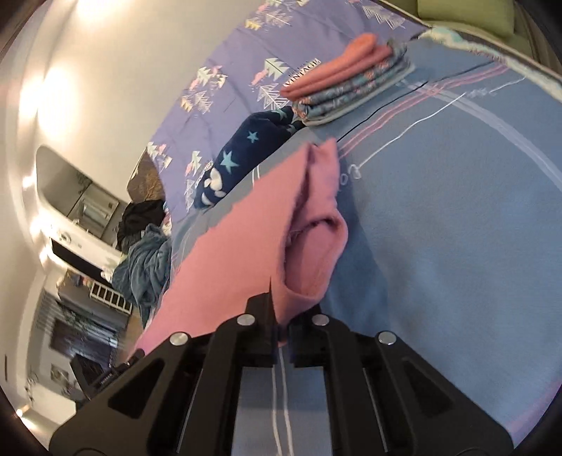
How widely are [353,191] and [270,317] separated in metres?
0.160

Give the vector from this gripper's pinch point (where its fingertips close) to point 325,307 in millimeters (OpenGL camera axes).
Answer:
(34, -32, -33)

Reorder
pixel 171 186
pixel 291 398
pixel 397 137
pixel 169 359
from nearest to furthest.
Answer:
1. pixel 169 359
2. pixel 291 398
3. pixel 397 137
4. pixel 171 186

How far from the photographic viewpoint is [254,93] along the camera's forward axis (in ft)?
2.477

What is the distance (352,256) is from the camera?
171 mm

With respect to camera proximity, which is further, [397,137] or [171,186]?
[171,186]

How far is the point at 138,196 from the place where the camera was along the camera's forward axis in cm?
133.2

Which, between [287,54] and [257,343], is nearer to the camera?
[257,343]

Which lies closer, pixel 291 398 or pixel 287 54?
pixel 291 398

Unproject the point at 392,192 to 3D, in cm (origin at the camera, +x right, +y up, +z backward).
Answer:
(9.8, 2.7, -17.3)

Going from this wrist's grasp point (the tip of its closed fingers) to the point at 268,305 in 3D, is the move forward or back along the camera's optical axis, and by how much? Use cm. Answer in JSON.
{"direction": "back", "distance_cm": 3.7}

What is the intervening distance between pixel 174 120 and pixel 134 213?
2.103 feet

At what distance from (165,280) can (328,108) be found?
96.5 centimetres

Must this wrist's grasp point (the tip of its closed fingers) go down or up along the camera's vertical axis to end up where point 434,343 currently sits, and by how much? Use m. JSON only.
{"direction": "down", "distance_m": 0.037}

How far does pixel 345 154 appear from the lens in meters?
0.244

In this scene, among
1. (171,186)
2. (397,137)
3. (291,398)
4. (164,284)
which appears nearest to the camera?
(291,398)

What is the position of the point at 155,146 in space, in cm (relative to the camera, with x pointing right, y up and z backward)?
(-81.9, 49.5, -117.5)

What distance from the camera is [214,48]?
0.891m

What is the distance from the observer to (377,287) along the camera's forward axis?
0.465 ft

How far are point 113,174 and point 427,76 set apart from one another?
2063 mm

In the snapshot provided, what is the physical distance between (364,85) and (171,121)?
3.995 feet

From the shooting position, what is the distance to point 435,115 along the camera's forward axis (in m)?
0.173

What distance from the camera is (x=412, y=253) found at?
13.4 centimetres

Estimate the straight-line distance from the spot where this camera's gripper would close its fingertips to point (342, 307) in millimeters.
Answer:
59

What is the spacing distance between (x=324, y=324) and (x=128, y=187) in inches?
70.99

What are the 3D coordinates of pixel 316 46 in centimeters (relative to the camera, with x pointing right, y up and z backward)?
(13.6, 68.1, -62.0)

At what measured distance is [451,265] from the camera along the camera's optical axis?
10.9cm
